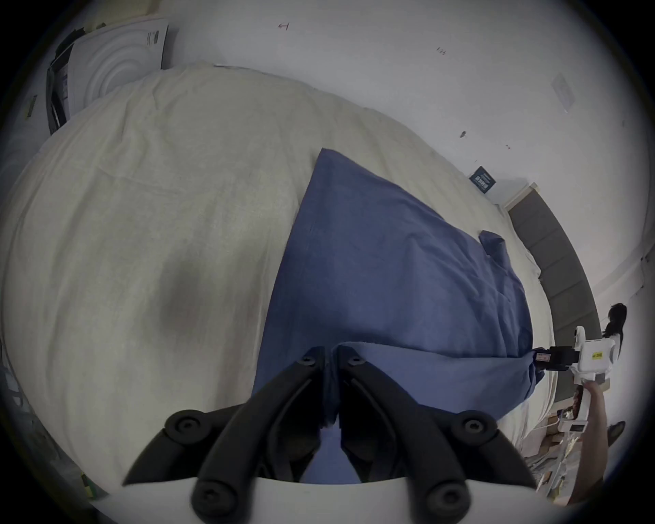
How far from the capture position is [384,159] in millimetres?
352

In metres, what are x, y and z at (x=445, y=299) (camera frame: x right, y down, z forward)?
(0.145, 0.046, 0.210)

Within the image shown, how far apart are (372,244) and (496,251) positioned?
375mm

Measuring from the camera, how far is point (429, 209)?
289 millimetres

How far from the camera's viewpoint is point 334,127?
34.8 centimetres

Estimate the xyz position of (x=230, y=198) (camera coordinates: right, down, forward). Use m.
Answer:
(-0.095, -0.062, 0.167)

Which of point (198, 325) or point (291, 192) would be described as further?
point (291, 192)

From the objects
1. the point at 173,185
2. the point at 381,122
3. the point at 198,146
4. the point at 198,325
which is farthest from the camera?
the point at 381,122

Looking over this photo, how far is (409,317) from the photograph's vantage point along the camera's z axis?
173 millimetres

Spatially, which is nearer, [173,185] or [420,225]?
[173,185]

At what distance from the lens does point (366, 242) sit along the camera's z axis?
199mm

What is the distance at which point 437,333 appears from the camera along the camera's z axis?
180 millimetres

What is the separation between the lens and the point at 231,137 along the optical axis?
0.21 meters

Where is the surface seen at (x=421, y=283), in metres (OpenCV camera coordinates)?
(0.106, 0.024, 0.202)

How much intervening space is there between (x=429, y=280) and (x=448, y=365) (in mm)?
100

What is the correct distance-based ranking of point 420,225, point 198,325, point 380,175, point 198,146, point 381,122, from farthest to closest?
point 381,122
point 380,175
point 420,225
point 198,146
point 198,325

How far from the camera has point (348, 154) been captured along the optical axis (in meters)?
0.30

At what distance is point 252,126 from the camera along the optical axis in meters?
0.24

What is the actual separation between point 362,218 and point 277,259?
0.11 metres

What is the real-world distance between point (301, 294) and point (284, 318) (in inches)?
0.91

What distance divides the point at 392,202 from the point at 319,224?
13.0cm

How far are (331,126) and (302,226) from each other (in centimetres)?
30.1

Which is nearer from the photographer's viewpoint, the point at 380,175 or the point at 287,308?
the point at 287,308
